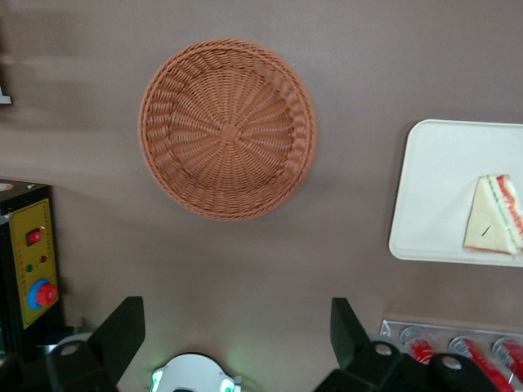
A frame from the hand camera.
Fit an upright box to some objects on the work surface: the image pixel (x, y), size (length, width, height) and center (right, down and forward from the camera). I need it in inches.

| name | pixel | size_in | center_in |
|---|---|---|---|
| brown wicker basket | [227, 128] | [11.1, 11.1, 2.3] | [-2.1, -4.1, 21.4] |

